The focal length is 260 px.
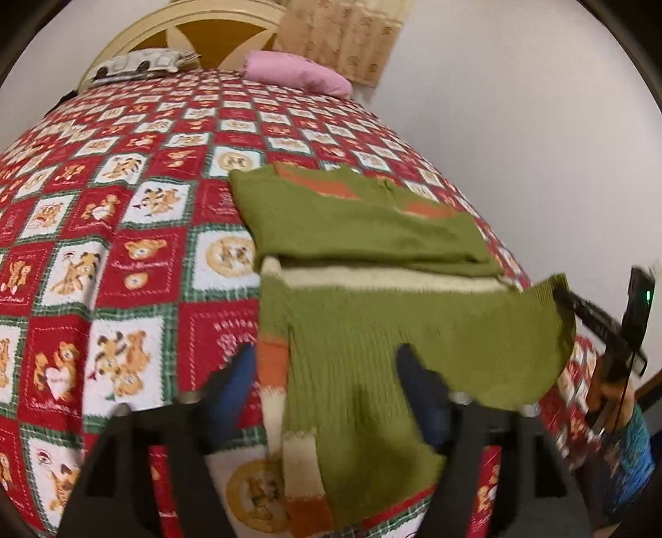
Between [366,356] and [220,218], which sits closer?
[366,356]

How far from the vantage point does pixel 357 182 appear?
385 mm

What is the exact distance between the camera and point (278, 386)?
14.5cm

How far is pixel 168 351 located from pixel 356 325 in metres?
0.14

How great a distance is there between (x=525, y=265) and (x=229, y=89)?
165.0cm

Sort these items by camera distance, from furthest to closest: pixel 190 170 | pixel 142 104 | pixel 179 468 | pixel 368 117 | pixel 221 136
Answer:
pixel 368 117 > pixel 142 104 > pixel 221 136 > pixel 190 170 > pixel 179 468

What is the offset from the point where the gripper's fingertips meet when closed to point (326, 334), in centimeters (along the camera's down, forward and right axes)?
(0.4, 5.5, 0.3)

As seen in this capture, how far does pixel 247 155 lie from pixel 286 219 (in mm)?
196

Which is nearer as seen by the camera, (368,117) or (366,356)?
(366,356)

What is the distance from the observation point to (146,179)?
0.25 m

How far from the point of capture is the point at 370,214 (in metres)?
0.30

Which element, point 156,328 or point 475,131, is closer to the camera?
point 156,328

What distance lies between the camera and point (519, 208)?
42.71 inches

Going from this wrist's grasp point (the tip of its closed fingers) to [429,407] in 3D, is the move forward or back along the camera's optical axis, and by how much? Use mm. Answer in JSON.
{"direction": "back", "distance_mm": 55}

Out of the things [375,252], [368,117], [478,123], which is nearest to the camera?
[375,252]

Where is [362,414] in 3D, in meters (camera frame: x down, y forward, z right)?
(0.089, 0.152, 0.027)

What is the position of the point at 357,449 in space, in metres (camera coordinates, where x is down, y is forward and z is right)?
(0.107, 0.135, 0.022)

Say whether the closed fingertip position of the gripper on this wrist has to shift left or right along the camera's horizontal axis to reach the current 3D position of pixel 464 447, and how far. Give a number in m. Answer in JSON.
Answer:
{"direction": "right", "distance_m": 0.040}

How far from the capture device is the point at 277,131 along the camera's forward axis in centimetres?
46.3

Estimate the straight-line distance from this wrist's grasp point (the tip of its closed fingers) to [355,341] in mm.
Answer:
65

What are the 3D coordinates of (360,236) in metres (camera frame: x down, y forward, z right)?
(-0.045, 0.251, 0.037)

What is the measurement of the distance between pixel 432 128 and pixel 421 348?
2.03 m

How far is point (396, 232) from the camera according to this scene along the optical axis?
0.961ft

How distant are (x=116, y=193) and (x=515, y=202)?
5.451 ft

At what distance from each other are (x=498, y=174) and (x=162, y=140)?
5.378 ft

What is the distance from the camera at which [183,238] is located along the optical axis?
0.21 metres

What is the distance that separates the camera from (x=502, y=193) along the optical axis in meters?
1.17
